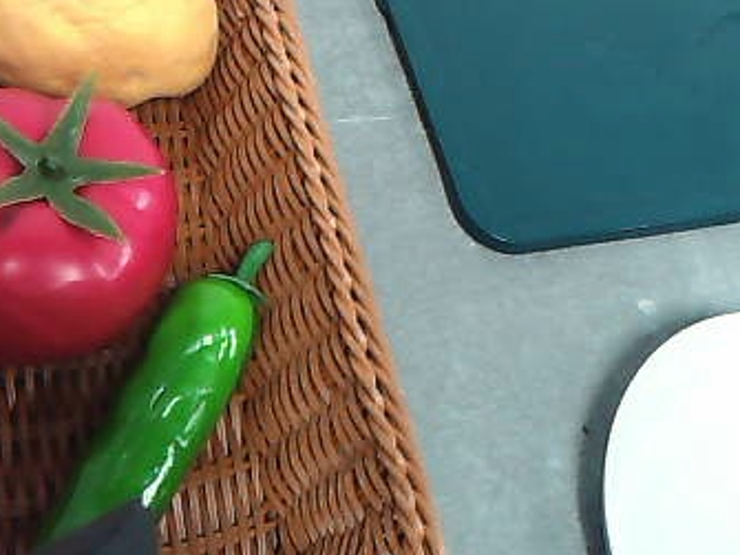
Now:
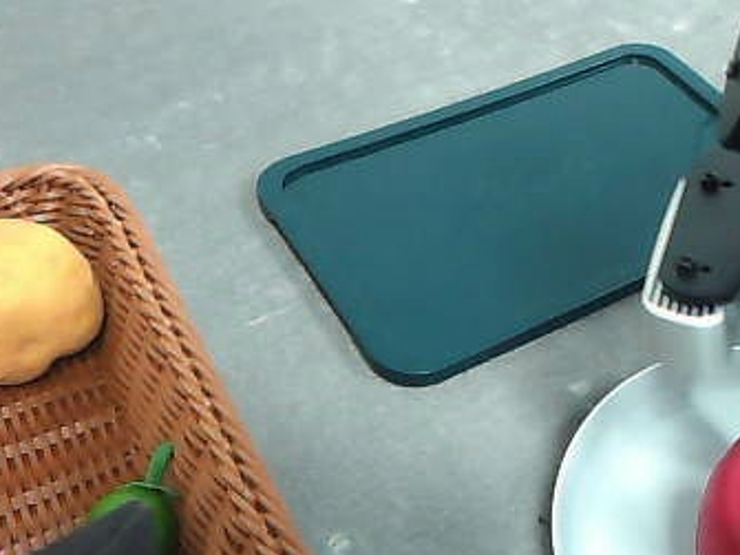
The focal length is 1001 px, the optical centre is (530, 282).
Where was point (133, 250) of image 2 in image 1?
[275, 14]
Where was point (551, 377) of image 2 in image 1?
[622, 285]
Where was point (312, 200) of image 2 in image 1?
[430, 1]
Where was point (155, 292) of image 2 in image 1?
[293, 75]
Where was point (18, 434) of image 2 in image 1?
hidden
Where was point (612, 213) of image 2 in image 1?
[718, 133]
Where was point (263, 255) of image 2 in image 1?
[368, 47]
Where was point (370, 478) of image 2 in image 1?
[433, 332]
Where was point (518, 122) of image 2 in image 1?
out of view
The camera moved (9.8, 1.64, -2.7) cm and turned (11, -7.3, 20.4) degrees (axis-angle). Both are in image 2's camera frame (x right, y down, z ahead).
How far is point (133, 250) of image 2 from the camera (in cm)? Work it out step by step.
Match in image 1: (275, 14)
Lens distortion: small
With the camera's turn undone = (275, 14) rotated by (-11, 7.3, -20.4) degrees = (370, 290)
Shift in x = 370 - 133 = 237 px
Pixels from centre = 370 - 530 = -160 px
Depth = (focal length * move right - pixels from centre * move ahead) / shift = (1001 * 9.8 - (-160) * (-2.7)) / 237 = (9809.8 - 432) / 237 = 9377.8 / 237 = 39.6 cm
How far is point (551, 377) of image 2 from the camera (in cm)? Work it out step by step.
Match in image 1: (622, 285)
Lens distortion: small
With the camera's turn undone = (622, 285) rotated by (-11, 7.3, -20.4) degrees = (783, 421)
Shift in x = 783 - 551 = 232 px
Pixels from centre = 783 - 530 = 253 px
Depth = (focal length * move right - pixels from centre * move ahead) / shift = (1001 * 9.8 - 253 * (-2.7)) / 232 = (9809.8 - (-683.1)) / 232 = 10492.9 / 232 = 45.2 cm
